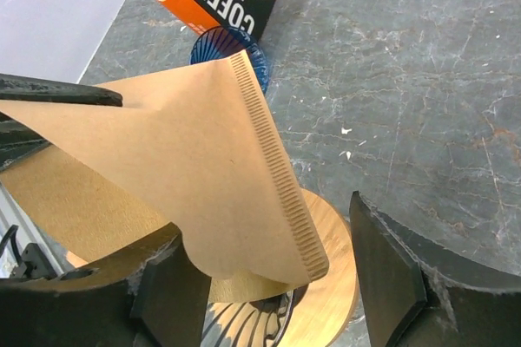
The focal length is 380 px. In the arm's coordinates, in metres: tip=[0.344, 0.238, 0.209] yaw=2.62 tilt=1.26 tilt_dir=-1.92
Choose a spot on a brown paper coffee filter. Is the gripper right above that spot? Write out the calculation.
Brown paper coffee filter: at (186, 151)
Spot straight below the gripper: (284, 203)
Offset right in the picture ≈ -0.024 m
Offset up in the picture ≈ 0.015 m
Picture right, in the arm's axes = (cos(yaw), sin(yaw)) = (cos(2.62), sin(2.62)) = (-0.867, 0.498)
Picture up, in the arm's axes = (-sin(yaw), cos(yaw)) = (-0.498, -0.867)
Move = offset right × picture right + offset up × picture up = -0.024 × (-0.867, 0.498) + 0.015 × (-0.498, -0.867) = (0.013, -0.025) m
Goal = tip + move = (0.344, 0.238) + (0.013, -0.025) = (0.357, 0.213) m
Length of the move = √(0.013² + (-0.025)²) = 0.028 m
Lined up (within 0.02 m)? 0.028 ≥ 0.02, so no
